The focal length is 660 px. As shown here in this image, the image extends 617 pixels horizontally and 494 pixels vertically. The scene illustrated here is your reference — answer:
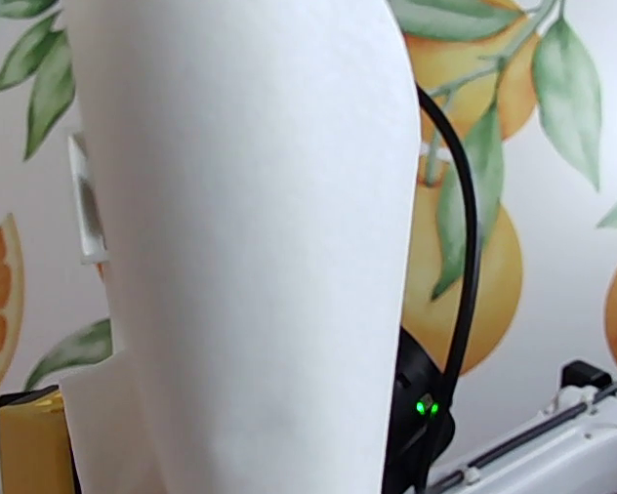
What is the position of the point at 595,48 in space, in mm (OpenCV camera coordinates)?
(338, -238, 698)

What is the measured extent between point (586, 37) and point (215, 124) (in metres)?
0.77

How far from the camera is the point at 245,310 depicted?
0.05 meters

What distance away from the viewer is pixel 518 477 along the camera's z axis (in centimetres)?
30.2

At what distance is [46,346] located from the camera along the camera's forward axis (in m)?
0.72

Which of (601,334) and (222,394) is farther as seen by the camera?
(601,334)

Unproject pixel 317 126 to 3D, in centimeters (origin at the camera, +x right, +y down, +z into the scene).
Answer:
(0.1, -1.0, 5.4)

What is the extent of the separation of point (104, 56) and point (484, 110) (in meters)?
0.70

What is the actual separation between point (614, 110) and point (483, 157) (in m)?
0.18

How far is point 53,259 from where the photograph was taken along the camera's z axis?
726 mm

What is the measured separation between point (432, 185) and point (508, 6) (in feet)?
0.77

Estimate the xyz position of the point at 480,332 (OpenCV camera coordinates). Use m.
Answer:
(0.188, 0.092, 0.701)

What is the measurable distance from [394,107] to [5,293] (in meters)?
0.77

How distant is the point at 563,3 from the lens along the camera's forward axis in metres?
0.70

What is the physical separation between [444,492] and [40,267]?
1.911 feet

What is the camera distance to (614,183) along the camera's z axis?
695 millimetres

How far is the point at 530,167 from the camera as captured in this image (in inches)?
27.58

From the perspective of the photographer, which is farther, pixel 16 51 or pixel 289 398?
pixel 16 51

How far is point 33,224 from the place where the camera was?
0.73 m

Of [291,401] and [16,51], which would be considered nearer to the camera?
[291,401]

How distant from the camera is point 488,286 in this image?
70.1 centimetres
